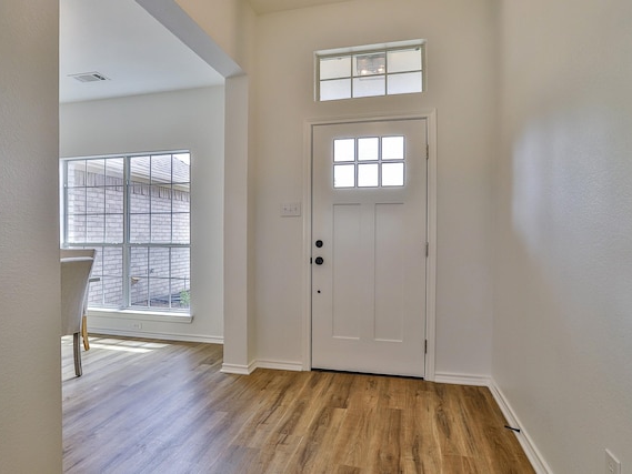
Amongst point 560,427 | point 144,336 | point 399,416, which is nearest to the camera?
point 560,427

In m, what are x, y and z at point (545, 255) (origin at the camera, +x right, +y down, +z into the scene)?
(1.07, 0.09, 1.69)

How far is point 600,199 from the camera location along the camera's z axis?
4.05 feet

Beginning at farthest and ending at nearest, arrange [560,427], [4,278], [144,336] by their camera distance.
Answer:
[144,336] > [560,427] > [4,278]

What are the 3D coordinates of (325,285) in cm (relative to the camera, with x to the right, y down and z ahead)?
(8, 40, 291)

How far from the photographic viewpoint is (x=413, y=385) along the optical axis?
265 centimetres

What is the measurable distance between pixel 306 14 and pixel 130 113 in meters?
2.35

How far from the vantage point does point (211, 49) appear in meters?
2.43

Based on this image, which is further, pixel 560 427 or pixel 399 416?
pixel 399 416

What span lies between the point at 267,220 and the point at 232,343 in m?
1.06

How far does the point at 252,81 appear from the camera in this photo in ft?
9.60

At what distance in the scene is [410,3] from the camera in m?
2.72

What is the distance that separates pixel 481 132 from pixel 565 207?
134 cm

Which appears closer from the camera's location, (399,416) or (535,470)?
(535,470)

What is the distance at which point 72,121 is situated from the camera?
13.5ft

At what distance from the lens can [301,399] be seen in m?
2.42

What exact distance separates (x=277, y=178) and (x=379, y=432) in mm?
2000

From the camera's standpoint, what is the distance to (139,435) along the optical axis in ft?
6.40

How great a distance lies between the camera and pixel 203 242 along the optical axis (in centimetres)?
377

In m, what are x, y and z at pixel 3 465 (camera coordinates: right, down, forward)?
(-0.98, 0.72, 1.07)

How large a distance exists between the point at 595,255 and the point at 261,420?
1.89 meters

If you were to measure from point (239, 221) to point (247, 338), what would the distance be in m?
0.96

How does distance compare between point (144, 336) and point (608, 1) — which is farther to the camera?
point (144, 336)
